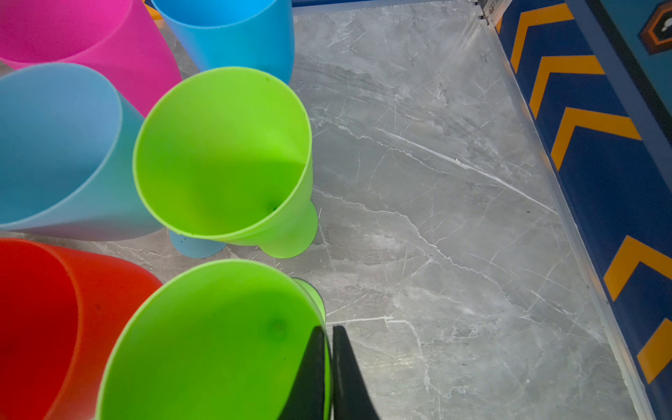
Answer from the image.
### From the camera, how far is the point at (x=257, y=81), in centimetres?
12.7 cm.

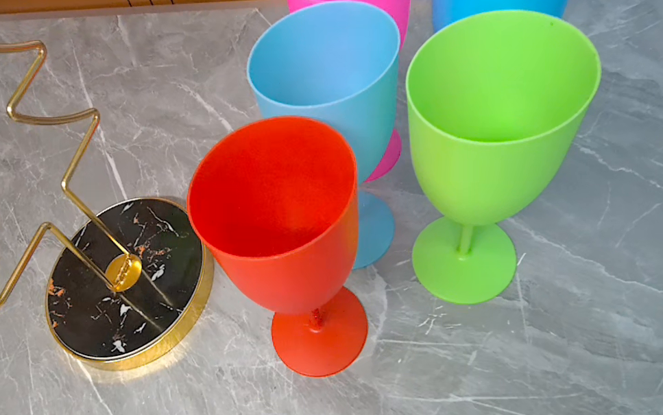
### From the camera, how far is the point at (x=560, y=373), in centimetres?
32.0 cm.

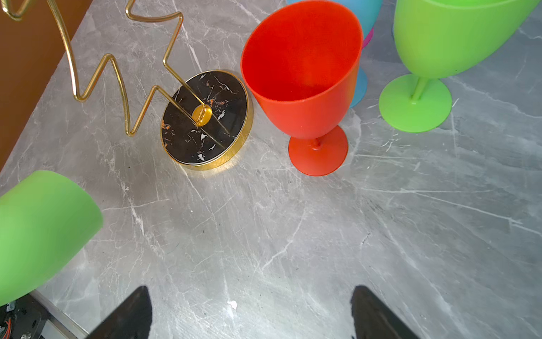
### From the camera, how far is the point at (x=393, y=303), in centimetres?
25.3 cm.

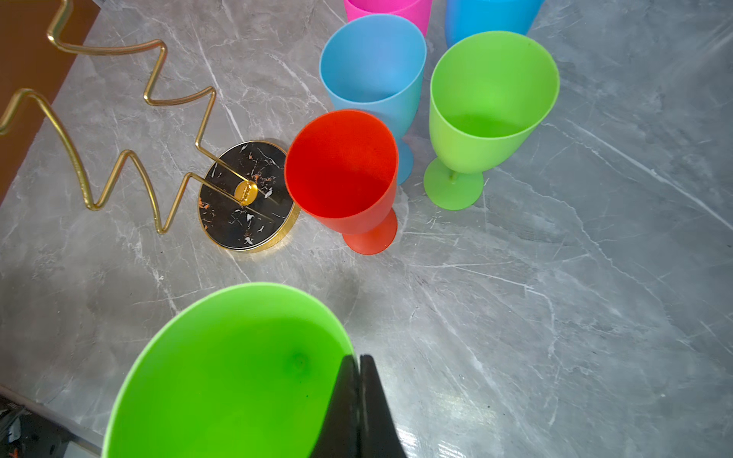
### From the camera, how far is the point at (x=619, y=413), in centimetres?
25.3 cm.

